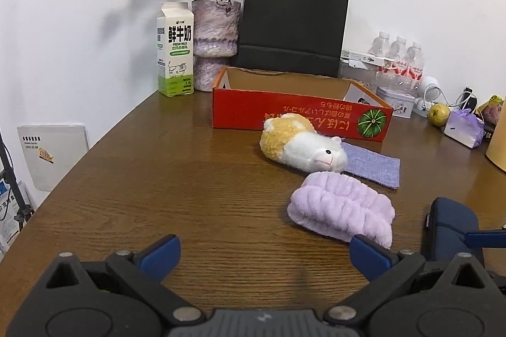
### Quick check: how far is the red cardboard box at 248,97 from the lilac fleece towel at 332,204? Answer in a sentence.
The real-world distance between the red cardboard box at 248,97 and the lilac fleece towel at 332,204 is approximately 0.255 meters.

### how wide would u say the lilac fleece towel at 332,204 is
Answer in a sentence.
Measured across, the lilac fleece towel at 332,204 comes to 0.060 meters.

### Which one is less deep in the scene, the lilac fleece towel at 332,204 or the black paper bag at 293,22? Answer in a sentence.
Between the lilac fleece towel at 332,204 and the black paper bag at 293,22, the one closer to the camera is the lilac fleece towel.

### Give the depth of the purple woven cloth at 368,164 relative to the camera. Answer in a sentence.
The range from the camera to the purple woven cloth at 368,164 is 0.380 meters.

